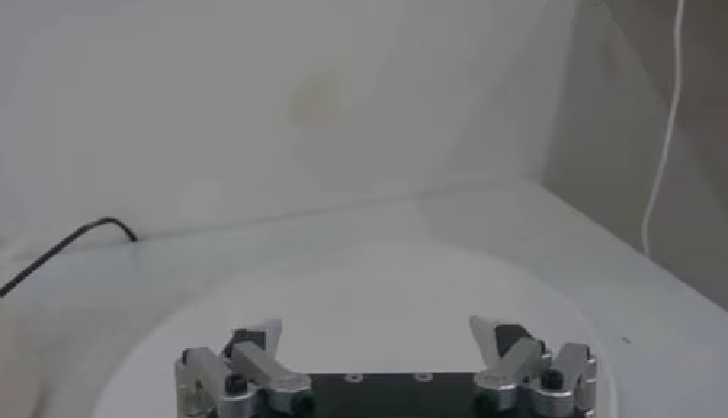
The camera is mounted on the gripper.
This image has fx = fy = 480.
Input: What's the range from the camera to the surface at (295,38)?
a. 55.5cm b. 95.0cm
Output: a.
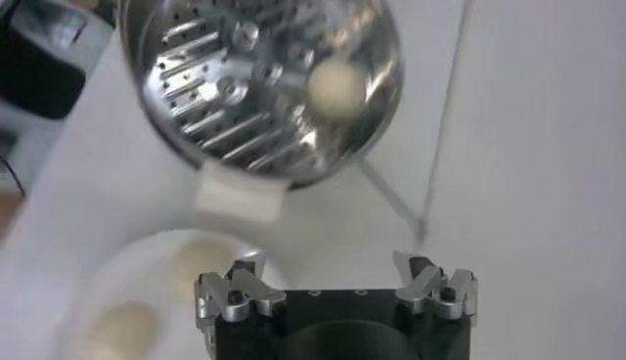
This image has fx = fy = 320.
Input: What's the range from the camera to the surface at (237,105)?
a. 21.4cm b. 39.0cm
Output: b.
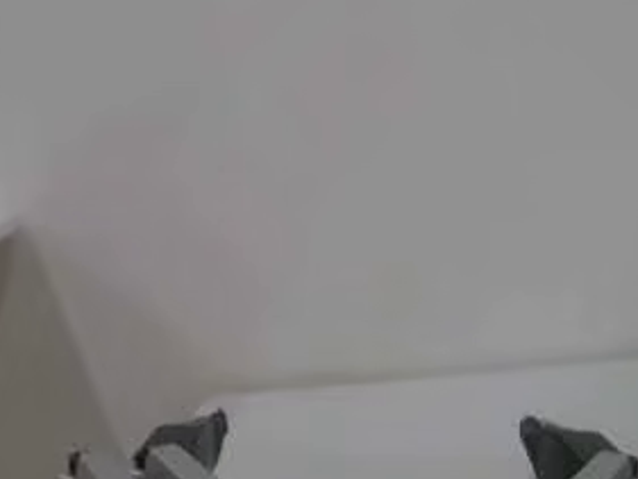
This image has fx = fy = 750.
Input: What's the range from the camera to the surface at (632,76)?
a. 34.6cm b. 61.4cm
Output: b.
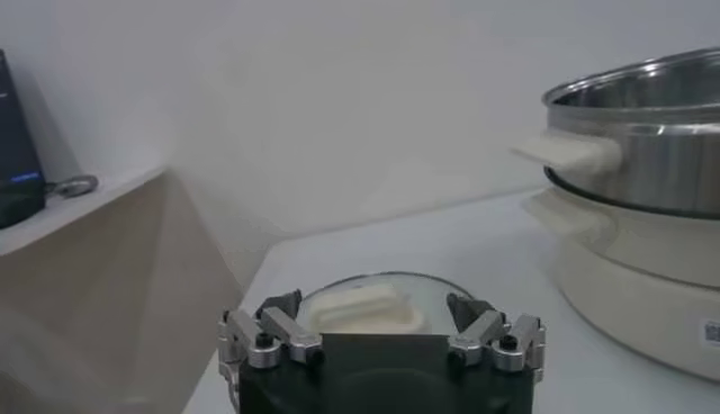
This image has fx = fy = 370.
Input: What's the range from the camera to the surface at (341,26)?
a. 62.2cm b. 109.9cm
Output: a.
